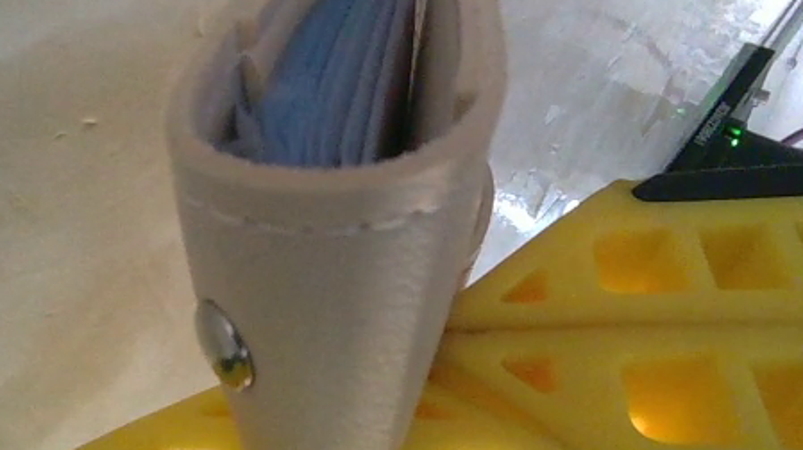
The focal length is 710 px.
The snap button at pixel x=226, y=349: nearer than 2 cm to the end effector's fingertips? No.
